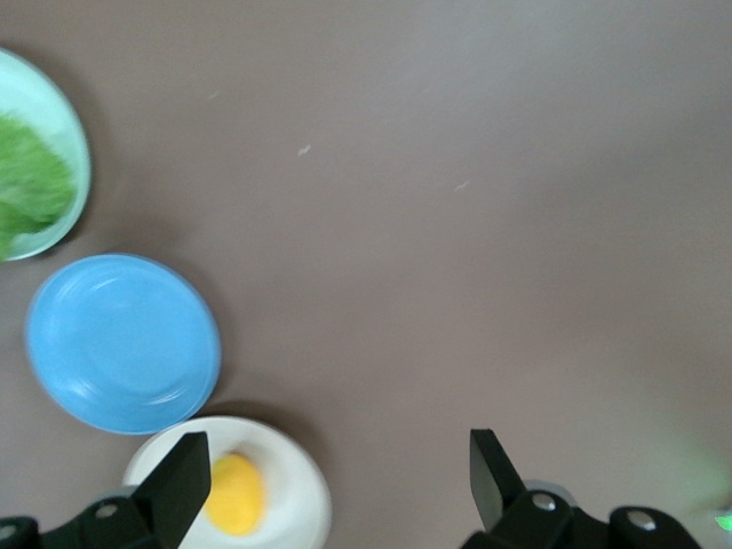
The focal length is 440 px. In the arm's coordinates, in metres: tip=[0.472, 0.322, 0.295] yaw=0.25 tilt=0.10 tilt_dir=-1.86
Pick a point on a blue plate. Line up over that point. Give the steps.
Blue plate: at (122, 334)
Spot straight below the gripper: (371, 274)
Gap right in the image ≈ -0.265 m
Gap up in the image ≈ -0.062 m
Image right, in the arm's axes = (cos(yaw), sin(yaw)) = (cos(0.25), sin(0.25)) = (0.969, 0.247)
Image up, in the arm's axes = (-sin(yaw), cos(yaw)) = (-0.247, 0.969)
Move = gap right × image right + gap up × image up = -0.265 × (0.969, 0.247) + (-0.062) × (-0.247, 0.969) = (-0.241, -0.126) m
Goal = tip + move = (0.472, 0.322) + (-0.241, -0.126) = (0.231, 0.196) m
Distance to move = √((-0.241)² + (-0.126)²) = 0.272 m
Lined up already (within 0.02 m)? 0.272 ≥ 0.02, so no
